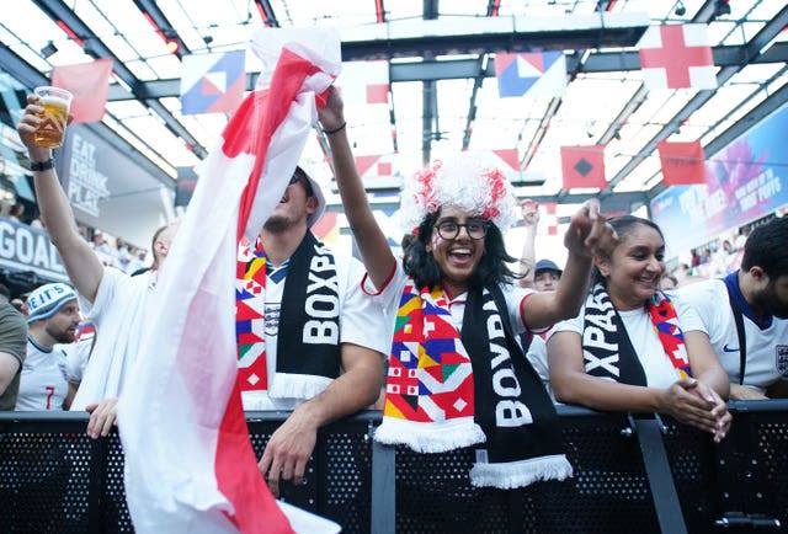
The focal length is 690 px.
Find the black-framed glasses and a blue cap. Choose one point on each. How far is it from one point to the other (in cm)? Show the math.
Black-framed glasses: pixel (469, 229), depth ≈ 177.3 cm
Blue cap: pixel (48, 300), depth ≈ 303.9 cm
Difference across the image ≈ 173.7 cm
Depth difference = 303.9 − 177.3 = 126.6 cm
Total distance = √(difference across the image² + depth difference²) = √(173.7² + 126.6²) = 214.9 cm
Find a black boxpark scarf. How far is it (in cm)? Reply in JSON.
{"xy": [499, 401], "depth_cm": 153.2}
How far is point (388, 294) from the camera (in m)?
1.76
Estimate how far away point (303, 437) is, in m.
1.41
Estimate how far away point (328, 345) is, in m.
1.67
